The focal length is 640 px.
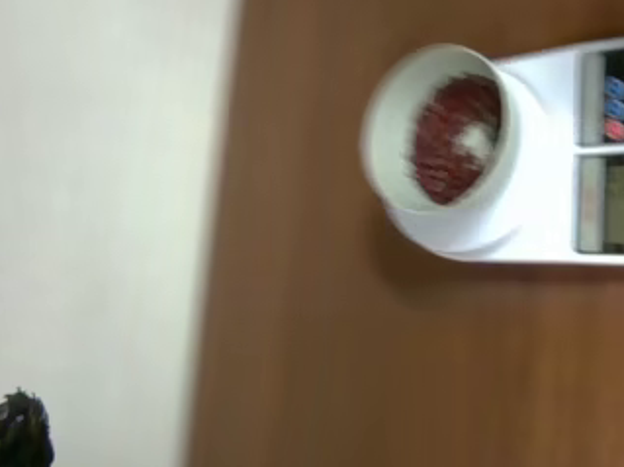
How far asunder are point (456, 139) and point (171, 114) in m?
0.39

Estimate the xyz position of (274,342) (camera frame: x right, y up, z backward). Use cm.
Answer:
(-3.6, -11.1, -65.2)

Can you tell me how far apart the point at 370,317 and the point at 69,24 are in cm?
42.2

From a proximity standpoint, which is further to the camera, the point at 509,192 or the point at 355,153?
the point at 355,153

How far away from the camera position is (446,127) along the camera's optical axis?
0.47 metres

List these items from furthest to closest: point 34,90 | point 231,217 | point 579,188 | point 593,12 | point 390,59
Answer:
point 231,217
point 34,90
point 390,59
point 593,12
point 579,188

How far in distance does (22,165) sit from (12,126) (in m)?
0.04

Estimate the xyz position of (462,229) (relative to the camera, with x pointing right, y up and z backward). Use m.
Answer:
(0.111, 0.003, -0.459)

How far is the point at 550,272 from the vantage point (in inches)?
17.66

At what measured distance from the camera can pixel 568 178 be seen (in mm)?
424

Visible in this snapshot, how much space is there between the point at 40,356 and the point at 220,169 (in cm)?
27.9

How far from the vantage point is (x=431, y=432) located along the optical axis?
0.51 metres

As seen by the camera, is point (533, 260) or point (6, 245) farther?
point (6, 245)

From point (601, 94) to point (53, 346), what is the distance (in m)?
0.55

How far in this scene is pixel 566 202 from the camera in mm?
423

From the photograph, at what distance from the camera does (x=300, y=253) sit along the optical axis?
643 millimetres

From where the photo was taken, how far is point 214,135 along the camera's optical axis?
2.544 ft

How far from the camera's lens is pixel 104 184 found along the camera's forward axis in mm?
684

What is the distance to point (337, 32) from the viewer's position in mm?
645

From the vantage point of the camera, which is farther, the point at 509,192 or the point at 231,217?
the point at 231,217

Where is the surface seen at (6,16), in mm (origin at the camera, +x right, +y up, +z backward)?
(-287, 205, -612)

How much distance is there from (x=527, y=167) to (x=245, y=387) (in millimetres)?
389

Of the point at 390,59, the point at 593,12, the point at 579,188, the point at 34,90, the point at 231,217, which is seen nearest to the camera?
the point at 579,188
